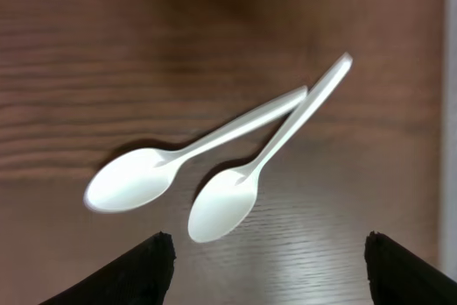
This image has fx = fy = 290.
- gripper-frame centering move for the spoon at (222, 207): Left 30 millimetres and down 56 millimetres.
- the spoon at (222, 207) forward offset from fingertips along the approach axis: 93 millimetres.
